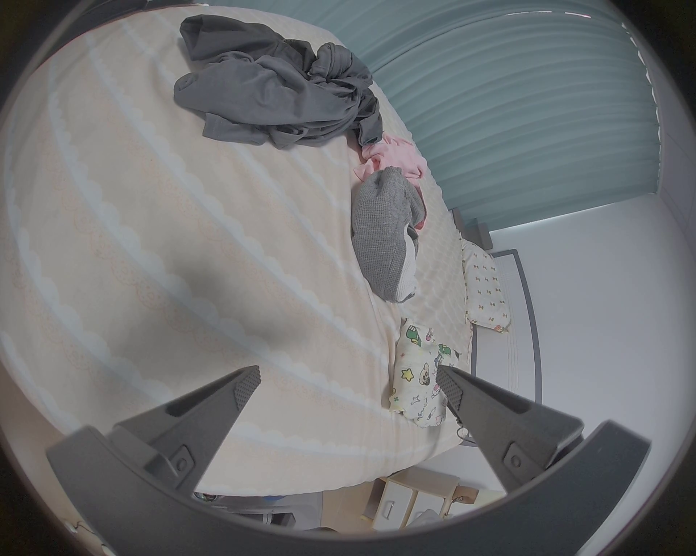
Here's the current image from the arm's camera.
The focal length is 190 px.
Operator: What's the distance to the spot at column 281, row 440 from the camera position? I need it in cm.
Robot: 15.0 centimeters
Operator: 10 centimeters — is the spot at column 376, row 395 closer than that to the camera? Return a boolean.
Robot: false
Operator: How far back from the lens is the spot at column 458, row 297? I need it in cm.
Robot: 86.1 centimeters
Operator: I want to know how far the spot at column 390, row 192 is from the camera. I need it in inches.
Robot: 10.4 inches
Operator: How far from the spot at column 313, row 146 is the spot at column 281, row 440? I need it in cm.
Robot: 40.2 centimeters
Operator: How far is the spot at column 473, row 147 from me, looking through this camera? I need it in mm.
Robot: 1027 millimeters
